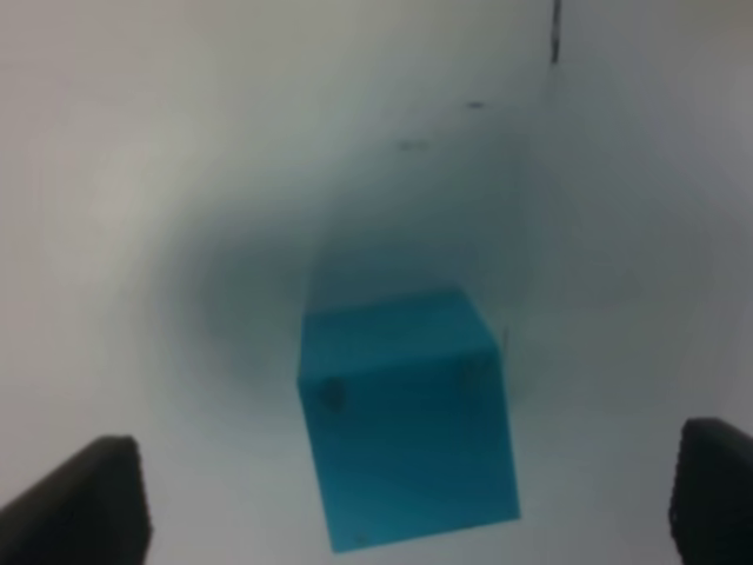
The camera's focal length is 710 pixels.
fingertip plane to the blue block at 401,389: 0.8 in
